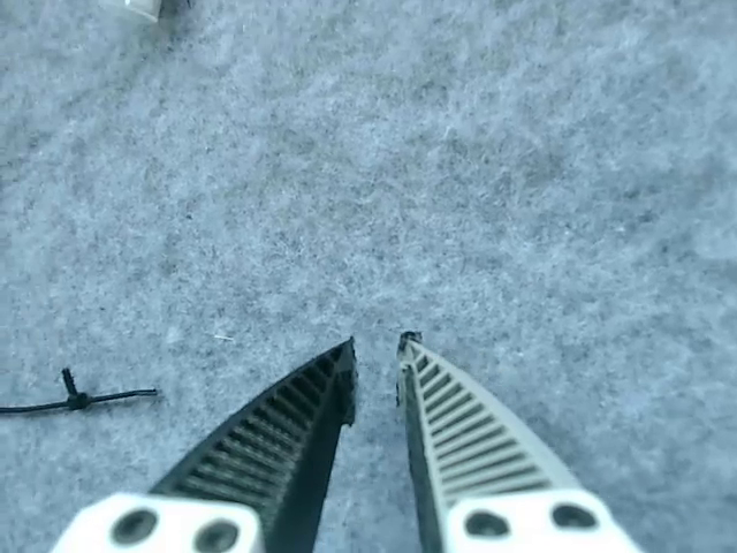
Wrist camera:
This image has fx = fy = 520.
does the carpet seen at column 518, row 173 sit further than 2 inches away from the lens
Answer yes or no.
Yes.
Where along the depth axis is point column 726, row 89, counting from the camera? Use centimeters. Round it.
11 centimeters.
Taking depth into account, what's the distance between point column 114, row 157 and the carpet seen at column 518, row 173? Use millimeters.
129 millimeters.
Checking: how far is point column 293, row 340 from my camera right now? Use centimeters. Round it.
15 centimeters.
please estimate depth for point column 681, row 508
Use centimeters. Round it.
11 centimeters.
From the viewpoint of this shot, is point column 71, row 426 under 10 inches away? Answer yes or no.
Yes.
